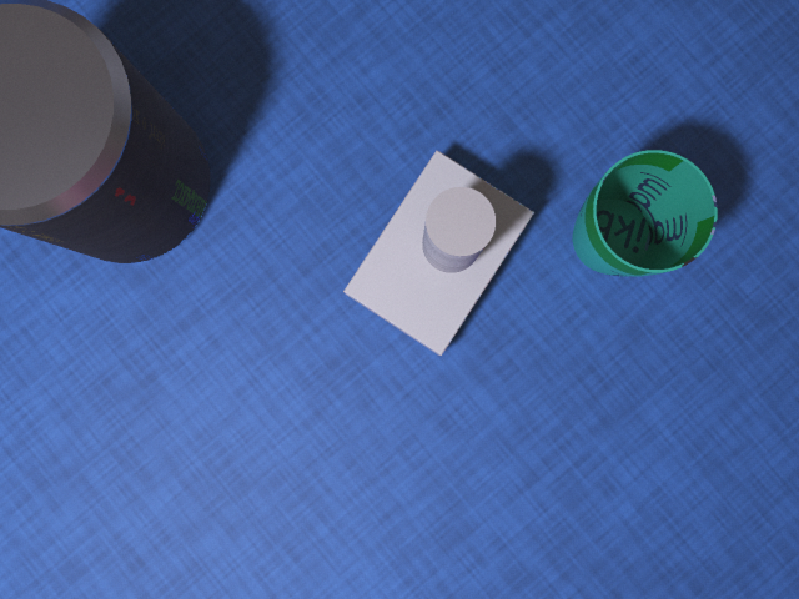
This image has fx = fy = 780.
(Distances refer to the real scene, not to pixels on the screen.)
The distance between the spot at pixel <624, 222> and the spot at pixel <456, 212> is 4 inches.
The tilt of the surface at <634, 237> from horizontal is 0 deg.
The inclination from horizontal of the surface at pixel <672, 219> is 84 deg.
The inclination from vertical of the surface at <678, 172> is 2 deg.
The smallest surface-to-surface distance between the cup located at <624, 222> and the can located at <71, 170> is 6 inches.
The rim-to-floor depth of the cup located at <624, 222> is 2 inches.
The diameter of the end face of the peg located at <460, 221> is 1 inch.
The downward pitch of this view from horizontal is 86 deg.
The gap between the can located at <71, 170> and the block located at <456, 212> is 3 inches.
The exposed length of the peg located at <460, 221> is 2 inches.
